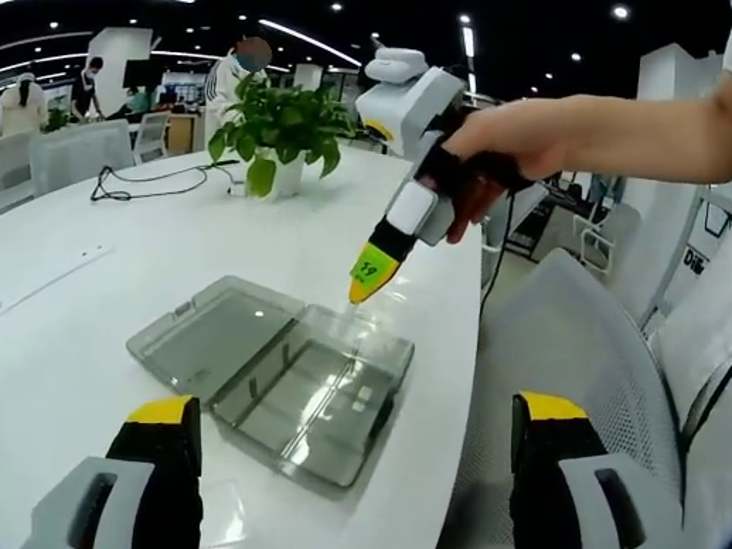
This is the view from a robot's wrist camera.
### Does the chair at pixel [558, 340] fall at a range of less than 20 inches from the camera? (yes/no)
yes

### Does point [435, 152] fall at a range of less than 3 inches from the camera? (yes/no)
no

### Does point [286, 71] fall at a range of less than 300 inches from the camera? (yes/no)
yes

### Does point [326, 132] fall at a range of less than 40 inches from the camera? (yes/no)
yes

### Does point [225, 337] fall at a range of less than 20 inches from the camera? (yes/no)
yes

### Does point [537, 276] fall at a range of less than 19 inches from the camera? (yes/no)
yes

